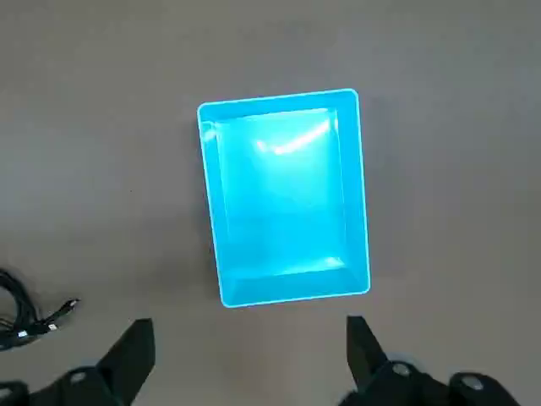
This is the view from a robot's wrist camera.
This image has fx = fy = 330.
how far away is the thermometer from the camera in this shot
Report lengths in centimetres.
Not in this picture.
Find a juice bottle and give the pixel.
Not in view.
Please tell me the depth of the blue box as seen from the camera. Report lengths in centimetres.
Around 60.2cm.
